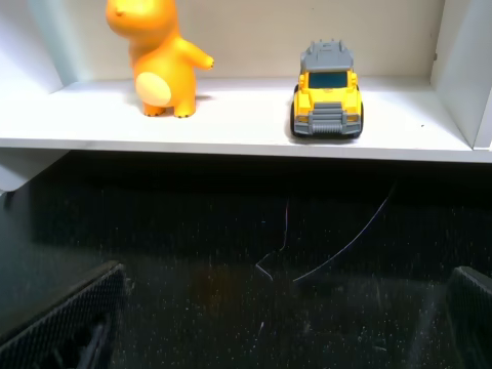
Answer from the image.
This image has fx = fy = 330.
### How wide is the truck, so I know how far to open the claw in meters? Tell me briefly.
Looks like 0.053 metres.

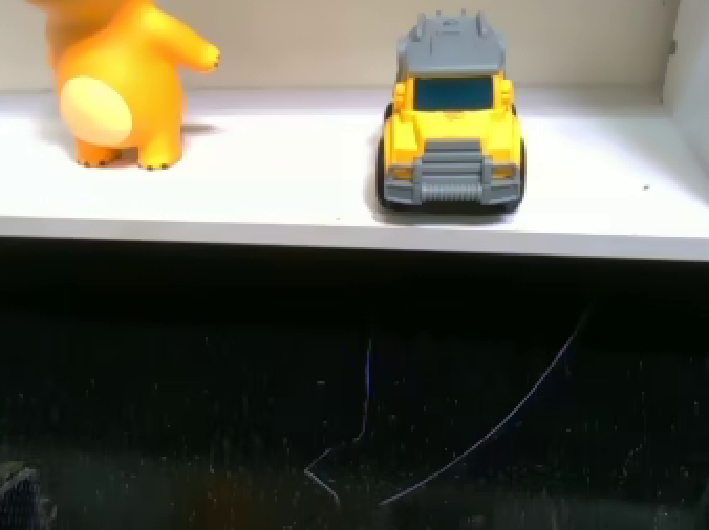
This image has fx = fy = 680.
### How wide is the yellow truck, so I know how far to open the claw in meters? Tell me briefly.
Looks like 0.053 metres.

